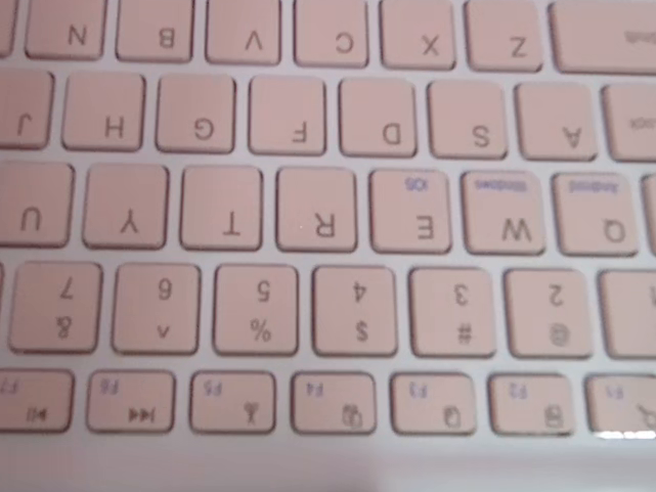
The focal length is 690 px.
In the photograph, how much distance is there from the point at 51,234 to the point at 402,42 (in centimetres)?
7.2

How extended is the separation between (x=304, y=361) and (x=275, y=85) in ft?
0.154

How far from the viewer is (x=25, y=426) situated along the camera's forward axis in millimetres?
107

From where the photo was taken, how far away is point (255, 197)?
0.119 meters

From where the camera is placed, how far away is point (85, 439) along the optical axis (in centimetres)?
10.9

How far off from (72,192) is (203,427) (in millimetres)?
43

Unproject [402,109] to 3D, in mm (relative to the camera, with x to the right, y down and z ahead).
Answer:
(13, -24, 127)

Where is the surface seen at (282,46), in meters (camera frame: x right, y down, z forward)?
(-0.009, -0.036, 0.128)

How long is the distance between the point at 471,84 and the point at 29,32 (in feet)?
0.271

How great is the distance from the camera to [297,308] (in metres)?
0.117

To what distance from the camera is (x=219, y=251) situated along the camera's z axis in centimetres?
11.8

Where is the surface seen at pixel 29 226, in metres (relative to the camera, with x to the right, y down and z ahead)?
(-0.051, -0.003, 0.113)

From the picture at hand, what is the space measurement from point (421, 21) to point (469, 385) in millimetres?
64

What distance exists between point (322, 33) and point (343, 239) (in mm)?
38

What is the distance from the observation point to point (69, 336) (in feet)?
0.362

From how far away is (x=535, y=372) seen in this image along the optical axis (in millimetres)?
120

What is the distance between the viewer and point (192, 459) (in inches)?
4.35

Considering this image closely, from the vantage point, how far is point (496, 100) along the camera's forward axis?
13.0 cm
